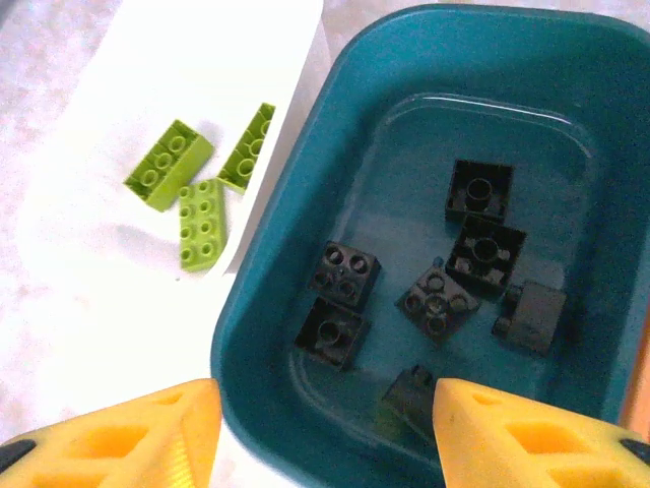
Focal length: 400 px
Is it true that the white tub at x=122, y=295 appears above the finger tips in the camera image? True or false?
True.
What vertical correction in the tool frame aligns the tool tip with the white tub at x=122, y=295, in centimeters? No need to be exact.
For the arm to point straight at the white tub at x=122, y=295, its up/down shift in the gripper frame is 5 cm down.
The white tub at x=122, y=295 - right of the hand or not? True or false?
False.
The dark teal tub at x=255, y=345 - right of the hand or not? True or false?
False.
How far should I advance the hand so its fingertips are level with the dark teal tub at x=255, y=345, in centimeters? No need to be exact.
10 cm ahead.
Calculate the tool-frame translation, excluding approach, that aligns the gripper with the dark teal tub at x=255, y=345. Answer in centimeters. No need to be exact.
Shift 4 cm to the left and 7 cm down.
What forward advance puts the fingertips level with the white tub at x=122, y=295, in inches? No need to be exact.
Close to 5 in.
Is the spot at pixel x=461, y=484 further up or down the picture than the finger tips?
In the picture, the spot at pixel x=461, y=484 appears further down.
